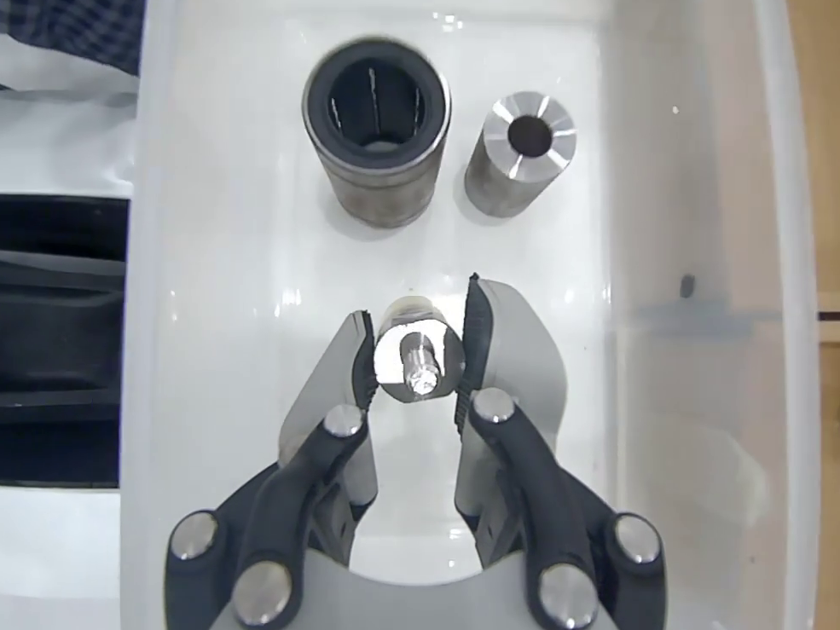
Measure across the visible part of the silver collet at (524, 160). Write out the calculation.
True span ≈ 3.6 cm
Endpoints: (485, 121), (548, 184)
Span in the image = √((548 − 485)² + (184 − 121)²) = 89 px
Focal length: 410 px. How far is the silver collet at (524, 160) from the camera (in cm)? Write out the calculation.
Distance = focal length × true span ÷ span in the image = 410 × 3.6 ÷ 89 = 16.6 cm
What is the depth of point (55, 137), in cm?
42.6
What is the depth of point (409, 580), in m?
0.204
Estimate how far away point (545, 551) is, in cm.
6.2
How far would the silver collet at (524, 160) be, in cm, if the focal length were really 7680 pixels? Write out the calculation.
Distance = focal length × true span ÷ span in the image = 7680 × 3.6 ÷ 89 = 310.7 cm
